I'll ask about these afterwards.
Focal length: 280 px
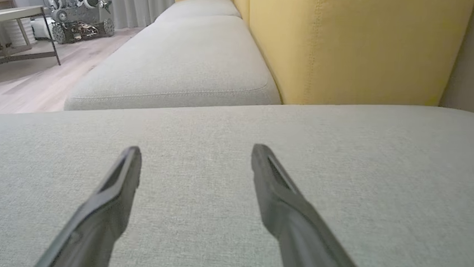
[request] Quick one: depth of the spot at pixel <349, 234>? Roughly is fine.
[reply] Roughly 10 inches
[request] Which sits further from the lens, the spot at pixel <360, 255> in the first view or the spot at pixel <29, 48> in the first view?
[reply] The spot at pixel <29, 48> in the first view
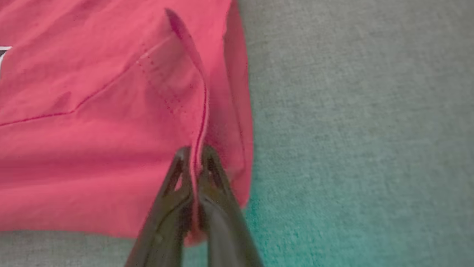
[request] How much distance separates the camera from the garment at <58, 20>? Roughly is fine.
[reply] Roughly 6 inches
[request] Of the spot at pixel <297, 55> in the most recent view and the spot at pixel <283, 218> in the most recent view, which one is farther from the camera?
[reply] The spot at pixel <297, 55> in the most recent view
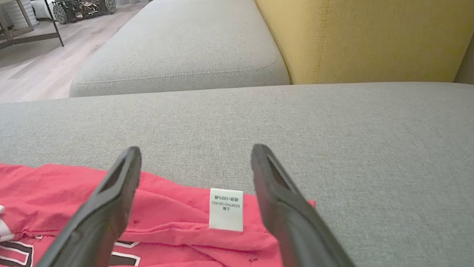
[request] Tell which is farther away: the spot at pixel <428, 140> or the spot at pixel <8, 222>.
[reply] The spot at pixel <428, 140>
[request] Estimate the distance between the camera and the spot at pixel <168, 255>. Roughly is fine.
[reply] Roughly 8 inches
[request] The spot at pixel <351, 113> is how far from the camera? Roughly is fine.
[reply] Roughly 15 inches
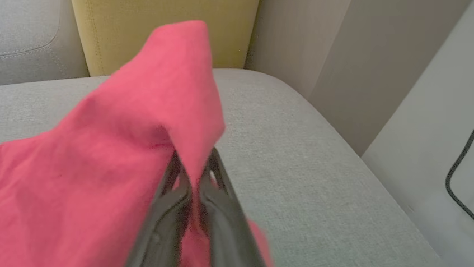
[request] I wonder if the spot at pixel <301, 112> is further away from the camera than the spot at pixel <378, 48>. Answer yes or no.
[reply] No
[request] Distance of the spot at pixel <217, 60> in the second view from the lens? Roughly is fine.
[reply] Roughly 5 inches
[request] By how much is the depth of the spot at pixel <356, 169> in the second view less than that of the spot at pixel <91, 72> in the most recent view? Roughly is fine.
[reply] 14 inches
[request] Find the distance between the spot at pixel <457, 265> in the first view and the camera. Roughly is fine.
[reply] Roughly 9 inches
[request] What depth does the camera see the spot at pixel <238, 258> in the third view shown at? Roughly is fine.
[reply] Roughly 8 inches
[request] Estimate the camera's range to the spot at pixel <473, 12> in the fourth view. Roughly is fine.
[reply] Roughly 17 inches
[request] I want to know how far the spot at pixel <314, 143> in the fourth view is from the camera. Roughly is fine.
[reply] Roughly 12 inches
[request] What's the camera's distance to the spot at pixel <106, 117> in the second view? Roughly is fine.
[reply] Roughly 5 inches
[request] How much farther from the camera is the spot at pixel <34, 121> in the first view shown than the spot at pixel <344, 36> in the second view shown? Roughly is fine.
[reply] 12 inches
